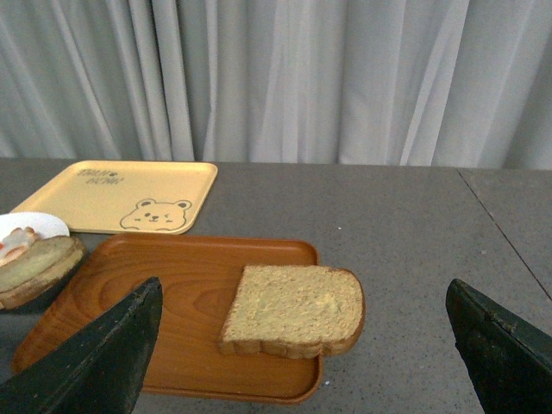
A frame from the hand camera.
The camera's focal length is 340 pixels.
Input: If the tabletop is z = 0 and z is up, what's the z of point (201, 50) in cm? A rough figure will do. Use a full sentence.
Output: Relative to the tabletop, the height of point (201, 50) is 22 cm.
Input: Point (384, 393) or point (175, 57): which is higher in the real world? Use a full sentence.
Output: The one that's higher is point (175, 57).
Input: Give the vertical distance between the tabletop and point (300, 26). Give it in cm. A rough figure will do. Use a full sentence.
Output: Point (300, 26) is 26 cm above the tabletop.
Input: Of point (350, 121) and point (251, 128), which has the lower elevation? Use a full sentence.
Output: Of point (350, 121) and point (251, 128), point (251, 128) is lower.
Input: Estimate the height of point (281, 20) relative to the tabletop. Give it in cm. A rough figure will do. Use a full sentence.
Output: Measured up from the tabletop, point (281, 20) is at 27 cm.
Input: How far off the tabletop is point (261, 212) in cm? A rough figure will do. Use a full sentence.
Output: Point (261, 212) is 0 cm above the tabletop.
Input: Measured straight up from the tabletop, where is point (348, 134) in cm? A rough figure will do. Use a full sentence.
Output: Point (348, 134) is 7 cm above the tabletop.
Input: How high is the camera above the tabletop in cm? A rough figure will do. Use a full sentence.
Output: The lens's height over the tabletop is 32 cm.
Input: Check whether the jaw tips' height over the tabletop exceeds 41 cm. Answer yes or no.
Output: No
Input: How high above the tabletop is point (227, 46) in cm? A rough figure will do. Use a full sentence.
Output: Measured up from the tabletop, point (227, 46) is at 22 cm.
